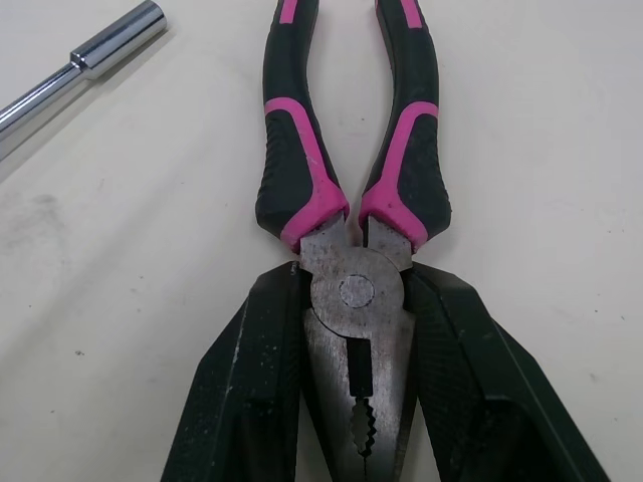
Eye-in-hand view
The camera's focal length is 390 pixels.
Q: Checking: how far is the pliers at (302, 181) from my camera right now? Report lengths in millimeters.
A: Depth: 94 mm.
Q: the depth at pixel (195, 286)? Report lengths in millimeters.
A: 96 mm, roughly.
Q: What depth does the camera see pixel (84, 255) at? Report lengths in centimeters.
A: About 9.7 cm from the camera.
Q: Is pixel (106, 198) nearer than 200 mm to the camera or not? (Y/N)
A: Y
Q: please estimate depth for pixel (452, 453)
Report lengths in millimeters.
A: Around 68 mm.
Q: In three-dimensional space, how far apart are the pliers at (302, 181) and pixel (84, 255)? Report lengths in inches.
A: roughly 2.3 in
